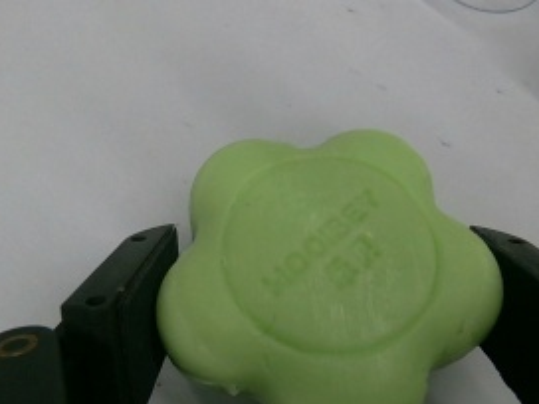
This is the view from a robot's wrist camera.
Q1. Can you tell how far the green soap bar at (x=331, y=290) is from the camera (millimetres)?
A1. 66 millimetres

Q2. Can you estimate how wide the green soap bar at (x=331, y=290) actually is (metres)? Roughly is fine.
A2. 0.05 metres

